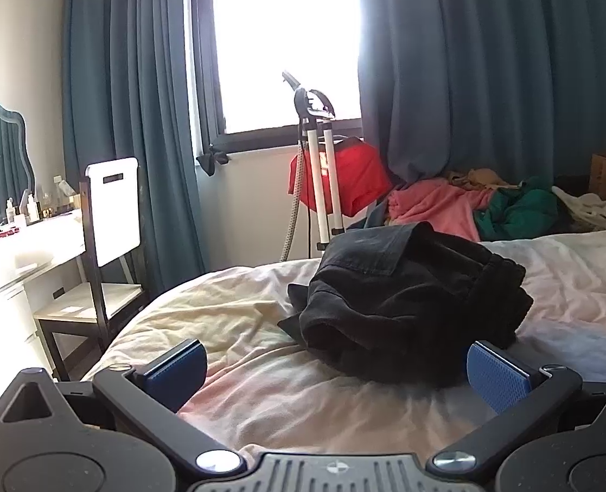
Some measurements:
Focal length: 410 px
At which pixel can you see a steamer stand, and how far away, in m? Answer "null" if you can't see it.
<318, 172>, 1.41 meters

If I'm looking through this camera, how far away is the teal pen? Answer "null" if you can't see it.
null

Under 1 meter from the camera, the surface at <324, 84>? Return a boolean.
False

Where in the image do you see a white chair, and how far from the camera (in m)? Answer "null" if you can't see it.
<112, 216>, 1.39 meters

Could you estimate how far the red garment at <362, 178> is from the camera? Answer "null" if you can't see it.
1.54 meters

